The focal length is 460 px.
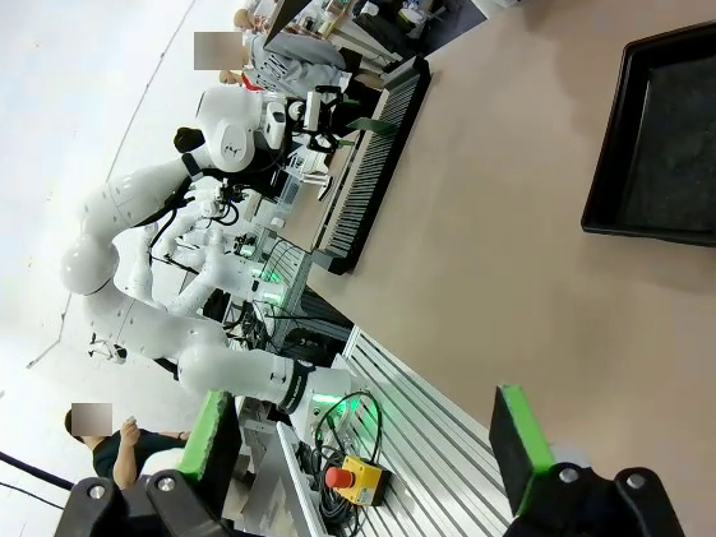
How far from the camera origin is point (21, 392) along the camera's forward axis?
328.3cm

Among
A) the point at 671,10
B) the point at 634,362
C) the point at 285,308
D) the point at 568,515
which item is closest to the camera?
the point at 568,515

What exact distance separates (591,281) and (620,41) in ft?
0.883

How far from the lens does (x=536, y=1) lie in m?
0.584

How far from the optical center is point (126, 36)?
414.4cm

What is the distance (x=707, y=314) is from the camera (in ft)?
0.784

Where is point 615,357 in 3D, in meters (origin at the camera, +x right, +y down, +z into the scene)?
(0.193, 0.067, 0.302)

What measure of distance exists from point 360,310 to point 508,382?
414mm

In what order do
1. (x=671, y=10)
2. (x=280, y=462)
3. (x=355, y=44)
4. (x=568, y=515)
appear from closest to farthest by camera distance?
1. (x=568, y=515)
2. (x=671, y=10)
3. (x=280, y=462)
4. (x=355, y=44)

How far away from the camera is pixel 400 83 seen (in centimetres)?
97.9

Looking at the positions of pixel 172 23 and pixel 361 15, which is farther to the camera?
pixel 172 23

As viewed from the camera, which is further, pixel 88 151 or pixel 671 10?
pixel 88 151

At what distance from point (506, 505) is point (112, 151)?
512.5 cm

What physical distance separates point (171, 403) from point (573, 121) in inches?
196.22

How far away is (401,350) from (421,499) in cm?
27.2

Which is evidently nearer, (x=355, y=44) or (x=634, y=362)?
(x=634, y=362)

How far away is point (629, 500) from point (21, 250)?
572.2cm

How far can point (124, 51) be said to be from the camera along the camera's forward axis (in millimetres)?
4186

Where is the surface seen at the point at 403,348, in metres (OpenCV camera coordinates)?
(0.062, 0.108, 0.612)

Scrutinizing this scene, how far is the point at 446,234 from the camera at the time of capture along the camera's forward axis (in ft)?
2.032

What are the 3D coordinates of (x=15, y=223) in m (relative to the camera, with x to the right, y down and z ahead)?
(-3.868, -0.504, 4.175)

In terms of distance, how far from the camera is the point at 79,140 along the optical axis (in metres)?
4.271

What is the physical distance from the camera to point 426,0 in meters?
3.535
